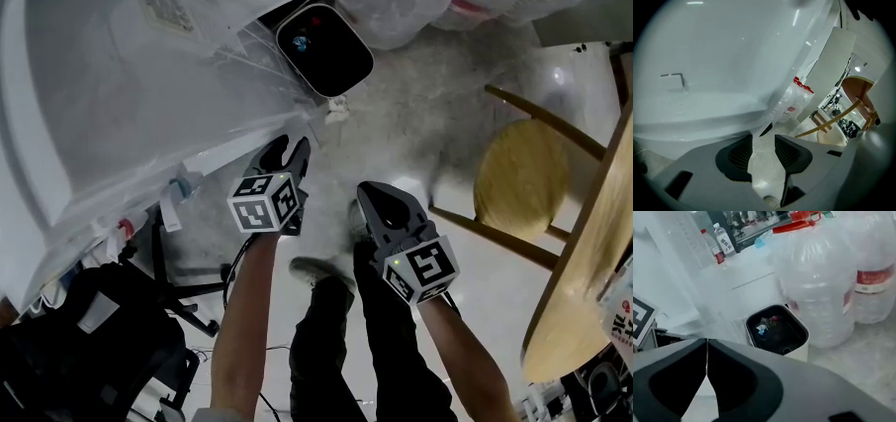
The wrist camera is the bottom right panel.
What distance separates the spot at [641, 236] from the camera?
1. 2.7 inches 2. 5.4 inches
2
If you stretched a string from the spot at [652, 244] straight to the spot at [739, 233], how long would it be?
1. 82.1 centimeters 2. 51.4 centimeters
1
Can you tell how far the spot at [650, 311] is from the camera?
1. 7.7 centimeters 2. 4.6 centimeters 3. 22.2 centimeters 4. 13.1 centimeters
4
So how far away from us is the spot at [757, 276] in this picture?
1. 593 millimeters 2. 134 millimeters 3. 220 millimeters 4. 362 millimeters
1
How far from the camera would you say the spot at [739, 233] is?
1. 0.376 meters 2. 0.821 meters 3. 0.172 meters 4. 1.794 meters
2
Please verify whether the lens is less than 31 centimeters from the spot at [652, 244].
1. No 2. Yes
2
